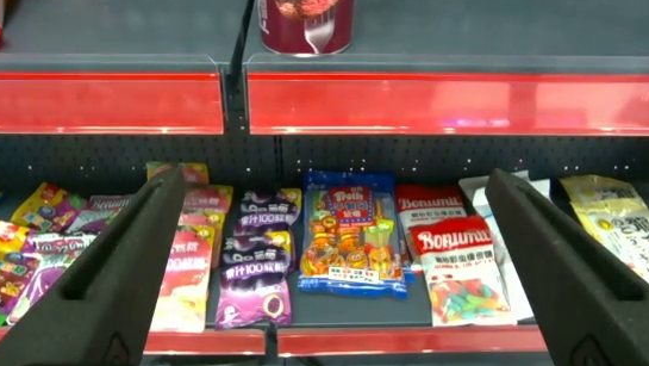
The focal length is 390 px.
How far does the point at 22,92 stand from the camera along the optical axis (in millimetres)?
258

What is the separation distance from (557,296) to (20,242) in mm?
785

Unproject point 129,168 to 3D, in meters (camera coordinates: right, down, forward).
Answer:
(-0.369, -0.027, 0.723)

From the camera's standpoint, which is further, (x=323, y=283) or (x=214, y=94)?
(x=323, y=283)

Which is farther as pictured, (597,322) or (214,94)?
(214,94)

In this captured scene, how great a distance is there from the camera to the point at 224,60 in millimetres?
263

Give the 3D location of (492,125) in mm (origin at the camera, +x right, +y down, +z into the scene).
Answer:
(114, -39, 270)

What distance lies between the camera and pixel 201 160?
28.18 inches

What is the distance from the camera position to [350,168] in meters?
0.738

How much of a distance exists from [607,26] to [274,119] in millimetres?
274

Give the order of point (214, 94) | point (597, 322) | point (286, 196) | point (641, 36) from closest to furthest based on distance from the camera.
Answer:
1. point (597, 322)
2. point (214, 94)
3. point (641, 36)
4. point (286, 196)

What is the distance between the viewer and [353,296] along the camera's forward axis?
1.920ft

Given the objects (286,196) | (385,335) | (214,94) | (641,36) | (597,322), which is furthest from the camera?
(286,196)

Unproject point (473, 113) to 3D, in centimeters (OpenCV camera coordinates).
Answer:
(10.0, -4.6, 26.7)

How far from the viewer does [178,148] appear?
0.701 metres

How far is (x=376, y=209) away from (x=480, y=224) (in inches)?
6.65

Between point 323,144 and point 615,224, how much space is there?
0.520 metres

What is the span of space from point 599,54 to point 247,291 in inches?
19.44

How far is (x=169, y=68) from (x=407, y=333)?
0.484 m

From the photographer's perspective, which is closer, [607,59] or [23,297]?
[607,59]

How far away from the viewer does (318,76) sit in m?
0.256

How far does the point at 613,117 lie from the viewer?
0.890 ft

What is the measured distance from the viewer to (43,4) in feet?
1.084
